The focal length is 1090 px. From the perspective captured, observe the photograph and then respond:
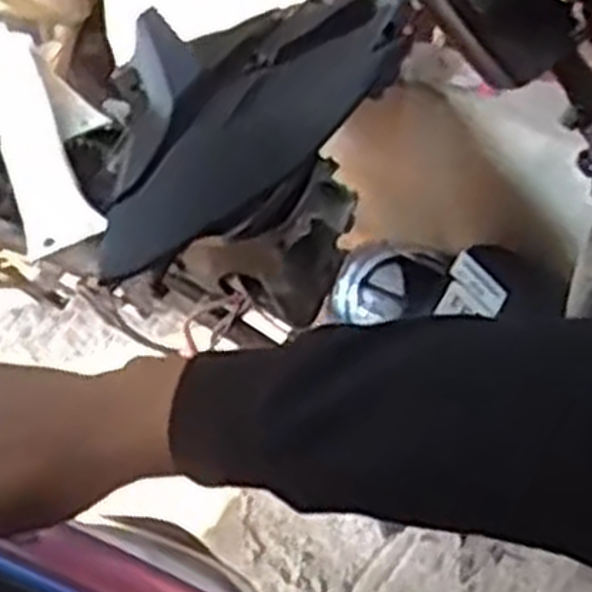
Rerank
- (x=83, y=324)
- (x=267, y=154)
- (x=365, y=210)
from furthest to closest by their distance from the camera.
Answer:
(x=83, y=324) → (x=365, y=210) → (x=267, y=154)

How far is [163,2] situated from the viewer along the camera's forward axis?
160.0 cm

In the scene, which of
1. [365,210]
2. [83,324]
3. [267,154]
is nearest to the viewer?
[267,154]

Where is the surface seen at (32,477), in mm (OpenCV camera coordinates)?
(-115, 79, 475)

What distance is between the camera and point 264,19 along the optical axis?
1507 millimetres

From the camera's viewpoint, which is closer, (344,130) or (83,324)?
(344,130)

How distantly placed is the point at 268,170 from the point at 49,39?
60.3 centimetres

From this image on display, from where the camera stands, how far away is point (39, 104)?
1413mm

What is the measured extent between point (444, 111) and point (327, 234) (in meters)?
0.24

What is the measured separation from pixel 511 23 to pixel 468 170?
1.783 feet

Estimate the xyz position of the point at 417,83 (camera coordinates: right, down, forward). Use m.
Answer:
(0.159, -0.279, 1.441)

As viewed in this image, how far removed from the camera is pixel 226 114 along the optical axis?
1313 millimetres

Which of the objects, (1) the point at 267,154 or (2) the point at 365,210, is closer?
(1) the point at 267,154

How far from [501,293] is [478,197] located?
0.15 metres

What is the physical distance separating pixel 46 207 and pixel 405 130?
18.93 inches

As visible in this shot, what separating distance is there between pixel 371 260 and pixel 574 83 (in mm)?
491

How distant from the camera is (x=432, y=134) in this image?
1.45m

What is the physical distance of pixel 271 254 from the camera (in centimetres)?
127.6

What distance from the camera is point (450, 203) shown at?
1.51 metres

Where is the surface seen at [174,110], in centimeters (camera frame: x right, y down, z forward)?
(-14.0, -21.4, 126.3)

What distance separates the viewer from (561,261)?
4.939ft

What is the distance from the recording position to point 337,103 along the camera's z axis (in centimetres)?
138.8
